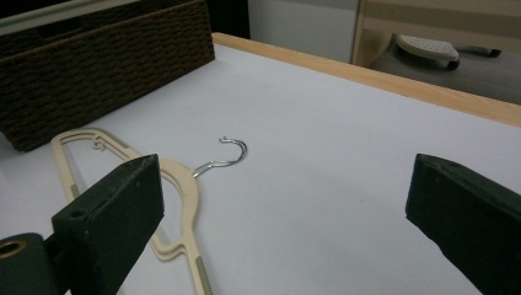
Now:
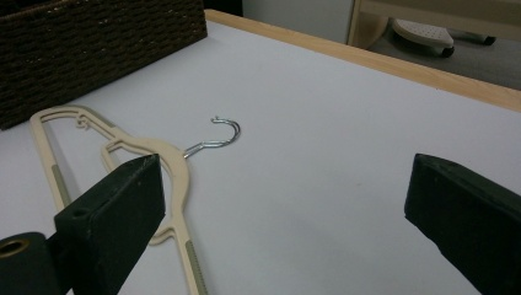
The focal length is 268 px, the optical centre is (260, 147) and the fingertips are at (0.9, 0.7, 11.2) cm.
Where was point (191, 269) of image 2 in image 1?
[201, 284]
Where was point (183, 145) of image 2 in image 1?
[193, 165]
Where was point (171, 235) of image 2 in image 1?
[182, 251]
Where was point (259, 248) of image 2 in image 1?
[266, 263]
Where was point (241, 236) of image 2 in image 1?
[248, 252]
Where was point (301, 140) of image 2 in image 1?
[306, 158]
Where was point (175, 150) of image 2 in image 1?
[185, 169]
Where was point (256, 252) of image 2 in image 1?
[263, 267]
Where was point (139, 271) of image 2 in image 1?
[151, 286]
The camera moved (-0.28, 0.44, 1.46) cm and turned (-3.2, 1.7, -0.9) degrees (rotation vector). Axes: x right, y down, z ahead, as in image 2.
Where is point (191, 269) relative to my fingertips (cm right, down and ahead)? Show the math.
Same point in image 1: (201, 284)
Lens distortion: small
With the camera's turn undone = (201, 284) rotated by (3.2, -1.7, 0.9) degrees = (192, 266)
Parallax in y = 266 - 269 = -3 px, too small to triangulate
Estimated depth ≈ 21.4 cm
Right of the camera = (x - centre x) · depth / focal length = (191 - 260) · 21.4 / 268 = -5.5 cm
Down from the camera = (y - centre y) · depth / focal length = (269 - 147) · 21.4 / 268 = 9.7 cm
Offset = (right, down, depth) - fingertips = (-5.5, 9.7, 21.4) - (0.9, 0.7, 11.2) = (-6.4, 9.0, 10.2) cm
Between the fingers? no
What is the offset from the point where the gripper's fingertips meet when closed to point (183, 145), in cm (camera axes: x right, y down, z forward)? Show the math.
Same point in image 1: (193, 165)
Lens distortion: small
With the camera's turn undone = (193, 165) rotated by (3.2, -1.7, 0.9) degrees = (184, 149)
Parallax in y = 149 - 145 = 4 px, too small to triangulate
Estimated depth ≈ 32.3 cm
Right of the camera = (x - centre x) · depth / focal length = (183 - 260) · 32.3 / 268 = -9.3 cm
Down from the camera = (y - centre y) · depth / focal length = (145 - 147) · 32.3 / 268 = -0.2 cm
Offset = (right, down, depth) - fingertips = (-9.3, -0.2, 32.3) - (0.9, 0.7, 11.2) = (-10.2, -0.9, 21.1) cm
Between the fingers? no
